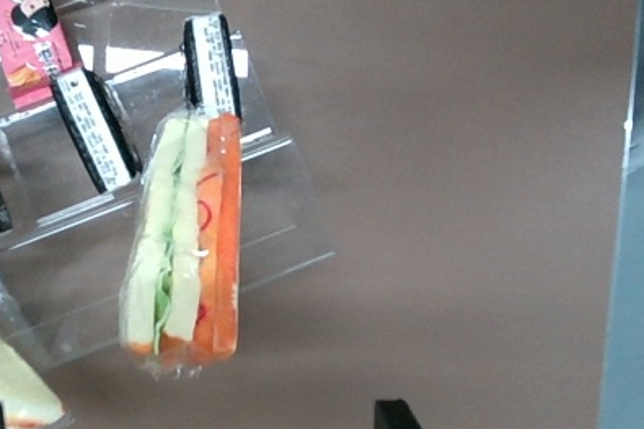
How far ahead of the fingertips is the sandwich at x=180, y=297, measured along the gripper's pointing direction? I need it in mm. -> 123 millimetres
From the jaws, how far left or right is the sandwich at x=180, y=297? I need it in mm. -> 15 millimetres to the left
